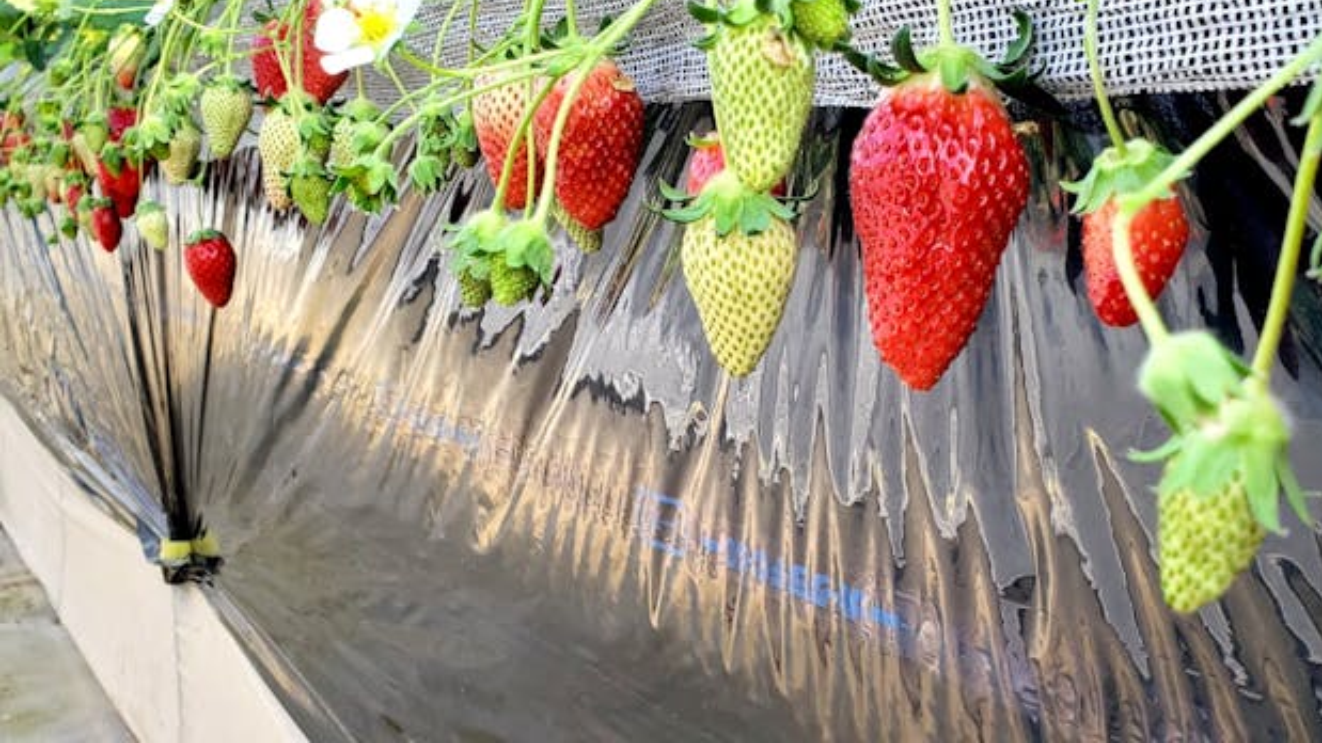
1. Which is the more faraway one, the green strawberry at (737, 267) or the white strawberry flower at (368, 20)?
That's the white strawberry flower.
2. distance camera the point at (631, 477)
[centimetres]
About 64.4 cm.
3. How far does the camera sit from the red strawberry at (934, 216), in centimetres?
33.9 cm.
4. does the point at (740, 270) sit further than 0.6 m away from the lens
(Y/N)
N
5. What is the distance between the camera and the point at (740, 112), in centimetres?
31.5 cm or so.
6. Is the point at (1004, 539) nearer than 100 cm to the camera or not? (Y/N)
Y
